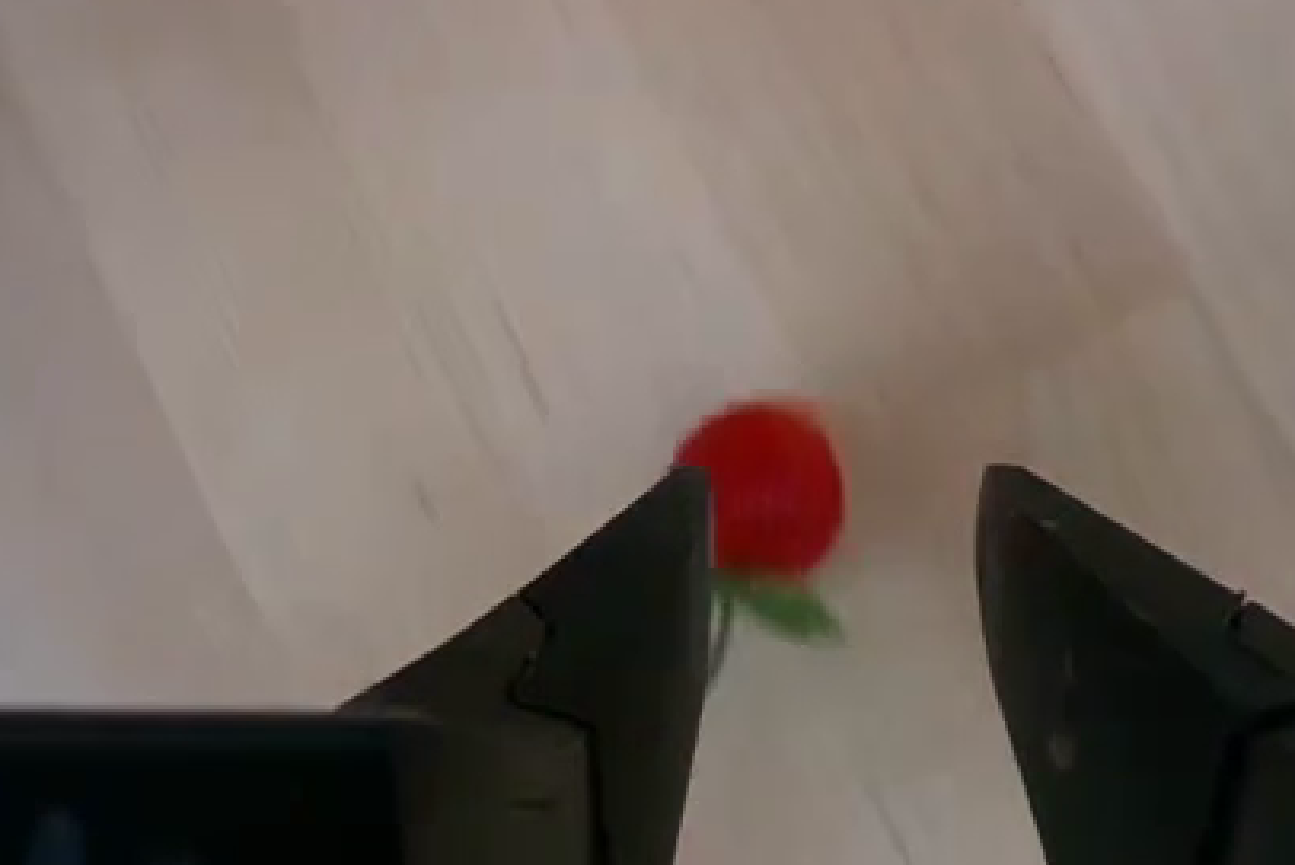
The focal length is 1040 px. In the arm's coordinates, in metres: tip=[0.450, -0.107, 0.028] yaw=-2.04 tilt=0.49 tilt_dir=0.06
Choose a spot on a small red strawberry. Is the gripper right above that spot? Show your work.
Small red strawberry: at (767, 483)
Spot straight below the gripper: (888, 496)
Error right in the picture ≈ -0.014 m
Error up in the picture ≈ 0.002 m
Picture right, in the arm's axes = (cos(yaw), sin(yaw)) = (cos(-2.04), sin(-2.04)) = (-0.452, -0.892)
Picture up, in the arm's axes = (-sin(yaw), cos(yaw)) = (0.892, -0.452)
Move = error right × picture right + error up × picture up = -0.014 × (-0.452, -0.892) + 0.002 × (0.892, -0.452) = (0.008, 0.012) m
New position = tip + move = (0.450, -0.107) + (0.008, 0.012) = (0.458, -0.095) m
Distance to move = √(0.008² + 0.012²) = 0.014 m
Lined up (within 0.02 m)? 0.014 < 0.02, so yes
